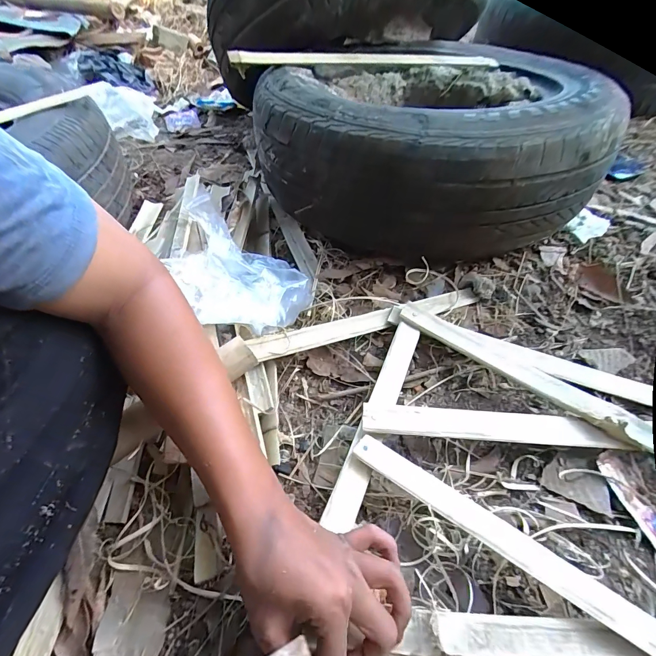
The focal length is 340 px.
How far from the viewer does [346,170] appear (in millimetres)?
438

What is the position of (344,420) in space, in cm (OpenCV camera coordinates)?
(1.9, 10.8, 39.8)

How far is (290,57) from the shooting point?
57.2cm

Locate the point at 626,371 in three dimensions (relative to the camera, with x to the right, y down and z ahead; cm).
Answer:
(37.6, 5.5, 43.2)

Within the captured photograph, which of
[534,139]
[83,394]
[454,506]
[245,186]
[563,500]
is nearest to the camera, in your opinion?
[83,394]

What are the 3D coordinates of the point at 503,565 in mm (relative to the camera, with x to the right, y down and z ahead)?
(155, 210, 303)

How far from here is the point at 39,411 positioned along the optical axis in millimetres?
240

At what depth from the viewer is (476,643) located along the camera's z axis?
0.252 meters

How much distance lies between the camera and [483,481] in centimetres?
34.9

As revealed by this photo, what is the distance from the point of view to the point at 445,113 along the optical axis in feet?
1.407

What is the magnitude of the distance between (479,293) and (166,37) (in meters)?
1.567

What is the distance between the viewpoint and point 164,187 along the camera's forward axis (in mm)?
718

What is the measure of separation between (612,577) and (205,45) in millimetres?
1708

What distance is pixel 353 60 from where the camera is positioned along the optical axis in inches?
23.78

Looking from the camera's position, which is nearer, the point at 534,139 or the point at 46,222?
the point at 46,222

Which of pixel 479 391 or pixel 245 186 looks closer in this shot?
pixel 479 391

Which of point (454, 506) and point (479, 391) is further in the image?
point (479, 391)

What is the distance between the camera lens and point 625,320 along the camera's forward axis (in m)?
0.488

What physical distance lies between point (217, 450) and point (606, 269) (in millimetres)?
621

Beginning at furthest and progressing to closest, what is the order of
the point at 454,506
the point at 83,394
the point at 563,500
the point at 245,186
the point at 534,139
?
1. the point at 245,186
2. the point at 534,139
3. the point at 563,500
4. the point at 454,506
5. the point at 83,394

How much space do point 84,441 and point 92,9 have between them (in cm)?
170.3

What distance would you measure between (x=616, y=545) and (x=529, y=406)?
0.143 meters

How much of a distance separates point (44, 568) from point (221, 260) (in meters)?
0.322
